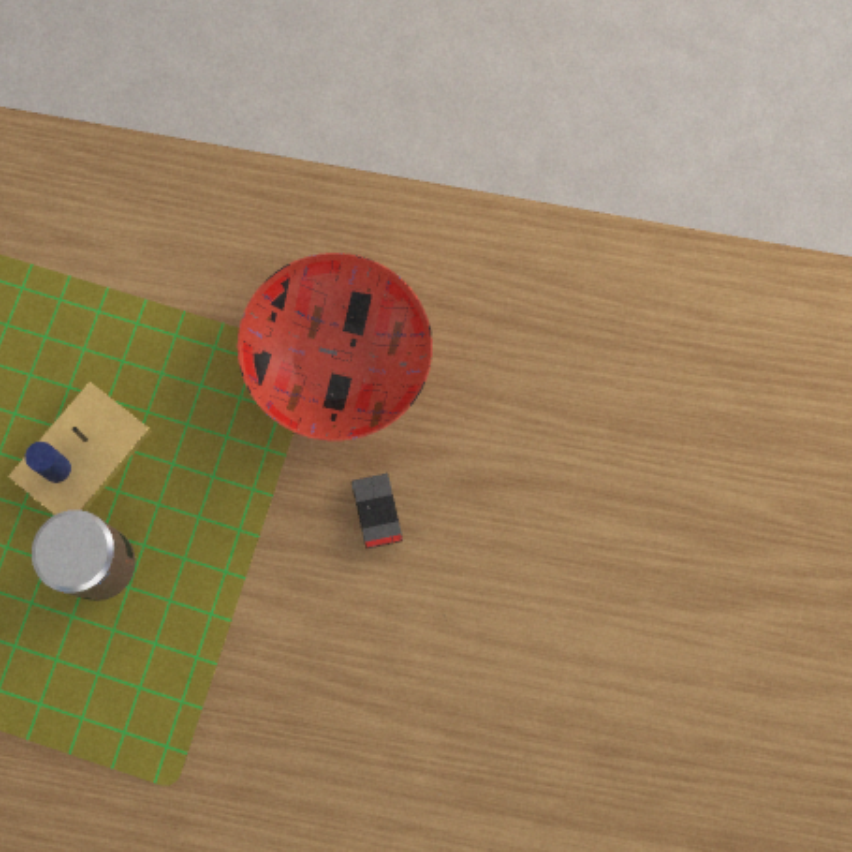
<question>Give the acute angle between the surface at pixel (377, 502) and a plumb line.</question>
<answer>~90 degrees</answer>
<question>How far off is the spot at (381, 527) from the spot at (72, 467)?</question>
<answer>~28.6 cm</answer>
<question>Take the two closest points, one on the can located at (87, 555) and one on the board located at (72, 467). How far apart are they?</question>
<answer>~0.9 cm</answer>
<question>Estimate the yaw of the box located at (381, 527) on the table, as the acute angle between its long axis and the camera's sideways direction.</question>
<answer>~77 degrees</answer>
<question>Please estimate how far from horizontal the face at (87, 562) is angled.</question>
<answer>~0 degrees</answer>
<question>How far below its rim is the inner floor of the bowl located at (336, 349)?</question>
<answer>~5.2 cm</answer>
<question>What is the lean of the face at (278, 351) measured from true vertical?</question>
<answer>~53 degrees</answer>
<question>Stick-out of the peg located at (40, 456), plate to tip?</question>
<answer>~6.5 cm</answer>
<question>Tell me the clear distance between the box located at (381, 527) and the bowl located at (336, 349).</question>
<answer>~4.5 cm</answer>
